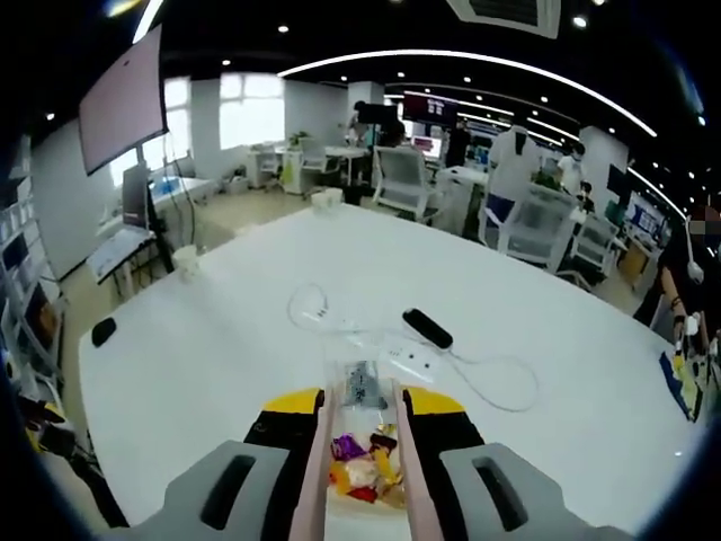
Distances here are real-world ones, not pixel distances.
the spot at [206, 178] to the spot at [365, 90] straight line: 442 cm
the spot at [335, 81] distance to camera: 469 cm
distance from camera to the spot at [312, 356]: 39 cm
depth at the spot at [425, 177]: 167 cm
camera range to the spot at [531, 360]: 39 cm
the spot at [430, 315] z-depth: 50 cm
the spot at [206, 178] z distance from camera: 372 cm
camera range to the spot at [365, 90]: 479 cm
